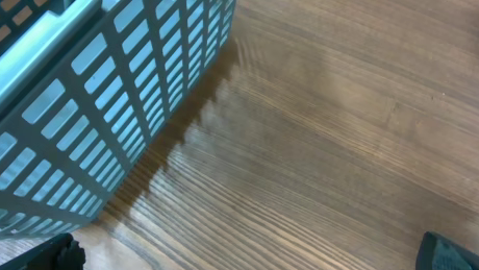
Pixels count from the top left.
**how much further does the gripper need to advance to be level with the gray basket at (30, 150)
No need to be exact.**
10 centimetres more.

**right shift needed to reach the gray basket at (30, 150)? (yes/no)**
no

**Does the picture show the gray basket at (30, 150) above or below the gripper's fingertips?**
In the picture, the gray basket at (30, 150) is above the gripper's fingertips.

